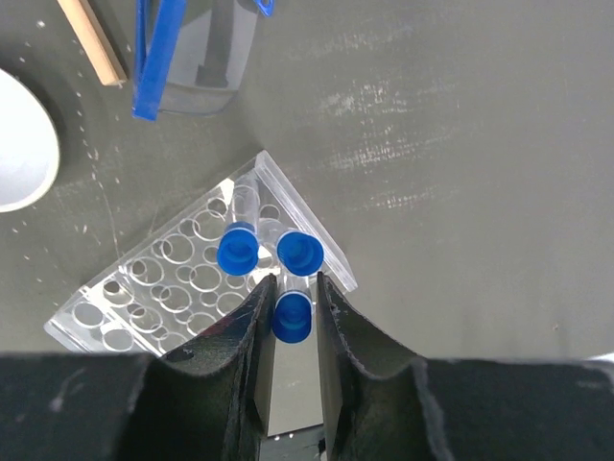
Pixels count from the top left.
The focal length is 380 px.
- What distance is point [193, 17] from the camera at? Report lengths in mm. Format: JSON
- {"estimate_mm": 164}
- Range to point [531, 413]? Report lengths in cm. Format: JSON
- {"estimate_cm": 3.2}
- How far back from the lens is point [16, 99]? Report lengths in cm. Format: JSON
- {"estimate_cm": 15.4}
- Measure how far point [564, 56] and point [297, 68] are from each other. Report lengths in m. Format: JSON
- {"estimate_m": 0.132}
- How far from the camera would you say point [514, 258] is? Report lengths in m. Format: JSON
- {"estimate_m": 0.225}
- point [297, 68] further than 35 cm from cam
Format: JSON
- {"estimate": false}
